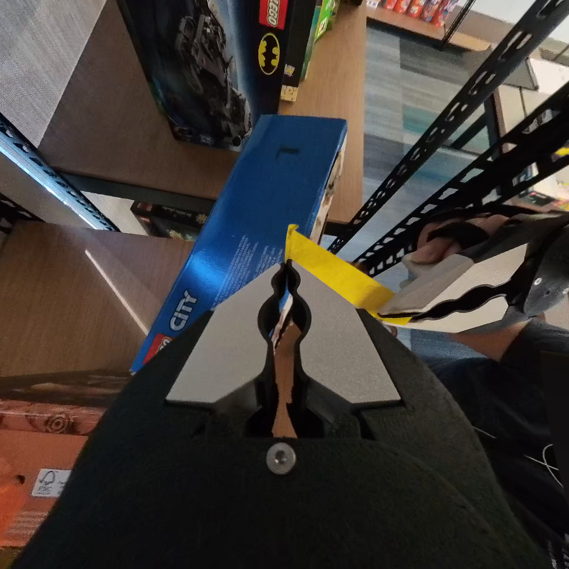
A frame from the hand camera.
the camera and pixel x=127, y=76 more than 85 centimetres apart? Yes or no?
no
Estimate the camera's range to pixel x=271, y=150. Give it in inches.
Looks like 7.7 inches.
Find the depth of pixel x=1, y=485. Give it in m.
It's 0.127 metres away.
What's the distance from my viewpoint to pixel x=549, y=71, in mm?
Around 1648 millimetres.
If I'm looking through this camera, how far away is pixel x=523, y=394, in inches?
It's roughly 13.5 inches from the lens.
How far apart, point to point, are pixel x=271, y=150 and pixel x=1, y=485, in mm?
It's about 255 millimetres.
